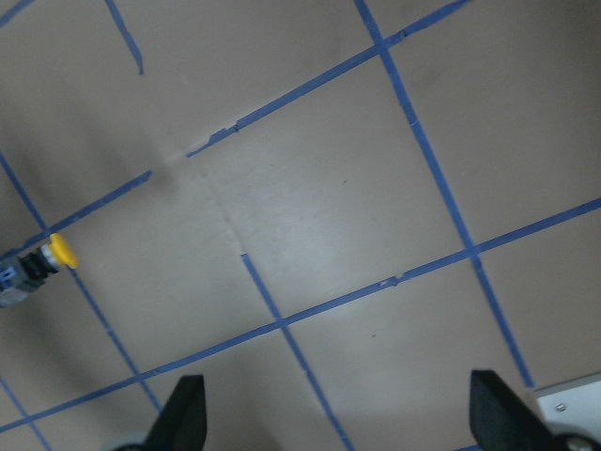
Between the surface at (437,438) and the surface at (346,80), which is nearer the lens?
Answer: The surface at (346,80) sits closer.
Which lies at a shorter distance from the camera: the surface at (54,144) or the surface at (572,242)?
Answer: The surface at (572,242), I think.
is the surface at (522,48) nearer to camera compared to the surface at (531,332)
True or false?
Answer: True
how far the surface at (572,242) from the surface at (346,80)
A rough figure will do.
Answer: Best guess: 29 cm.
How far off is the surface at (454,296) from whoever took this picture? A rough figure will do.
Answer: That's 50 cm.
